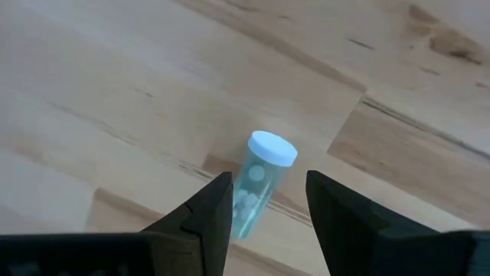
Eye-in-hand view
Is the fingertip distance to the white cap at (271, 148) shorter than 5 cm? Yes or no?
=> yes
